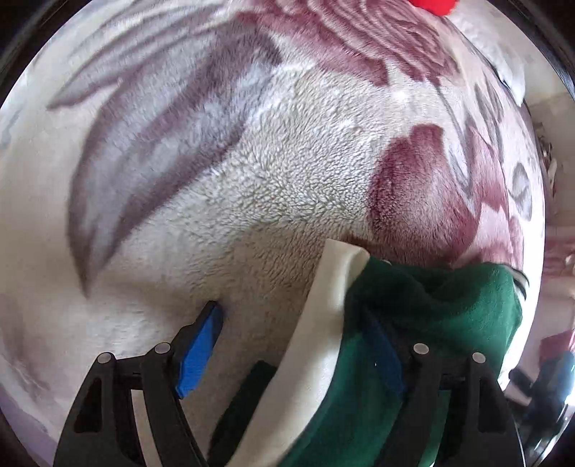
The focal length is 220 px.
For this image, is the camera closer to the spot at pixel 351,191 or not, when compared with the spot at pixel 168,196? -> no
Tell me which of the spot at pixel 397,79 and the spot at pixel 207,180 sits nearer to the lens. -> the spot at pixel 207,180
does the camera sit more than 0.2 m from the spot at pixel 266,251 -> no
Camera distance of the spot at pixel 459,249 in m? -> around 0.161 m
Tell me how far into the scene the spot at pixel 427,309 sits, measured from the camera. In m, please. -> around 0.112 m
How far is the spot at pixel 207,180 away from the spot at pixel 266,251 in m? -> around 0.052 m
